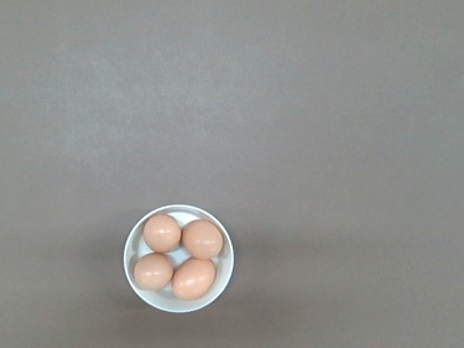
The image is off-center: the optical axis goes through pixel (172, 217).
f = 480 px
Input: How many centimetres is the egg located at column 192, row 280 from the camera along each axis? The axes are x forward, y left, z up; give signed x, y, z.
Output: (51.9, -2.1, -6.8)
